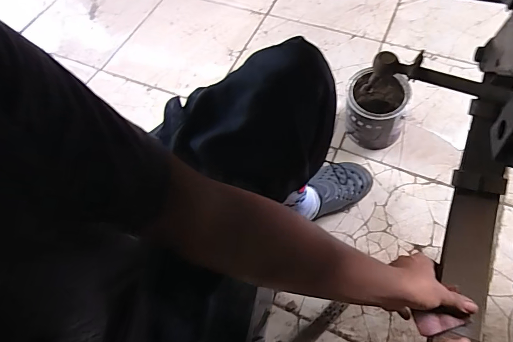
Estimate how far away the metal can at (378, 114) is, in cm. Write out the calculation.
Edges: (370, 68), (370, 150)
Real size: about 21.1 cm
Size in pixels = 150 - 68 = 82 px
Focal length: about 360 px
Depth = focal length * real size / size in pixels = 360 * 21.1 / 82 = 92.6 cm
